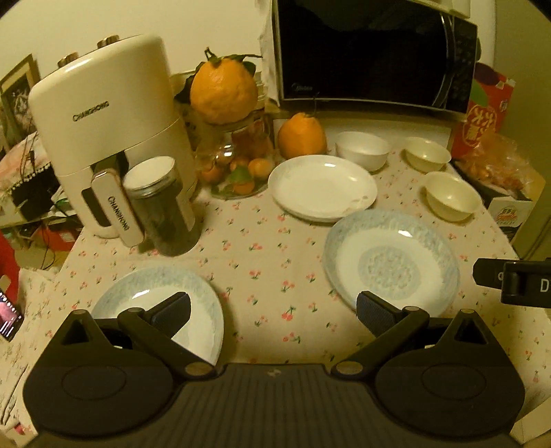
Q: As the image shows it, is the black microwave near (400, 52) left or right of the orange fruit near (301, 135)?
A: right
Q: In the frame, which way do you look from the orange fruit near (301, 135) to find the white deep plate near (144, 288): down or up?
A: down
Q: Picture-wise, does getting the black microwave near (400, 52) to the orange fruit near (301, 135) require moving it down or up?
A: down
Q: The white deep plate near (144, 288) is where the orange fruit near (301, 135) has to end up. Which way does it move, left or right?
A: left
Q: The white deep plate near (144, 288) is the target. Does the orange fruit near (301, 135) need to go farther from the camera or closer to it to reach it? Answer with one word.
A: closer
